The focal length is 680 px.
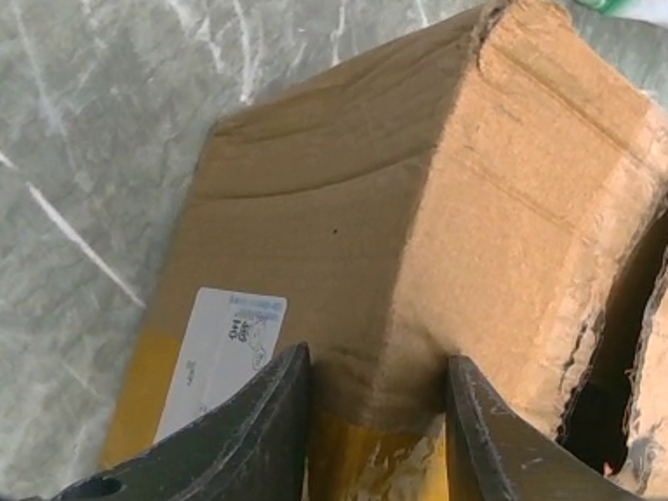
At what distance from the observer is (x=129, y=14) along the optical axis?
27.9cm

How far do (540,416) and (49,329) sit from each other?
0.629 feet

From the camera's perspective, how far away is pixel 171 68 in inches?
11.33

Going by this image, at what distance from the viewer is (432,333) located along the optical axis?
138 millimetres

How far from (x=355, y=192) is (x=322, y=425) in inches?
2.10

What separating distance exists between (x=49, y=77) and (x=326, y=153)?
14.1cm

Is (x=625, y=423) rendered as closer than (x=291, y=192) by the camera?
Yes

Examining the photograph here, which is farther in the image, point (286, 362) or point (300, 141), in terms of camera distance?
point (300, 141)

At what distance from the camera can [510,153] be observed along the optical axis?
14.5 centimetres

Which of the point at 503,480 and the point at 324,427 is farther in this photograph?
the point at 324,427

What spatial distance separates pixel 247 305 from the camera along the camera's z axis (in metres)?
0.19

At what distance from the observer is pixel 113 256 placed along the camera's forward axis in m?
0.28

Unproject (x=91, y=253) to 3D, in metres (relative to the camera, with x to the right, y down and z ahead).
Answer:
(-0.093, 0.001, 0.275)

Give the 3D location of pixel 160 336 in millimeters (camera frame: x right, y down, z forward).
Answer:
(-58, 29, 237)

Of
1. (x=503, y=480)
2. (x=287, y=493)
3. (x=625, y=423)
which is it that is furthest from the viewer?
(x=625, y=423)

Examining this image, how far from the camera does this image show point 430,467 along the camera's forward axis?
0.14 m

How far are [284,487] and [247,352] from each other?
6.5 centimetres

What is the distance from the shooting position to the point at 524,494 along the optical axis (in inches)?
2.81

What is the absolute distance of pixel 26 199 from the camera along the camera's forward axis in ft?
0.86

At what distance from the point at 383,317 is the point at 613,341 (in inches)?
2.75

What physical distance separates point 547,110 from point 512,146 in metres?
0.01

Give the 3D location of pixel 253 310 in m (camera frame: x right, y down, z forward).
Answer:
(-0.021, 0.016, 0.181)

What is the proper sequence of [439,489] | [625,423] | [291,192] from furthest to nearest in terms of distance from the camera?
1. [291,192]
2. [625,423]
3. [439,489]
